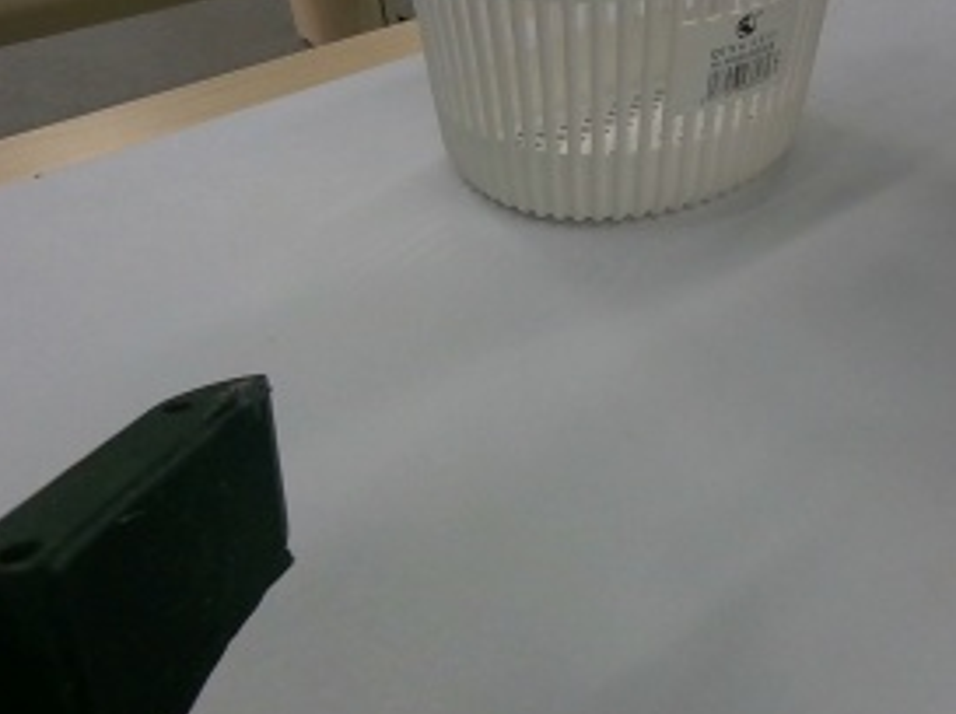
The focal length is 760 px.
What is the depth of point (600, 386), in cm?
23.3
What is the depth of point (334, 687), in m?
0.17
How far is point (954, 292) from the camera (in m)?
0.26
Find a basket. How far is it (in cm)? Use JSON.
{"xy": [625, 61], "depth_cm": 24.1}
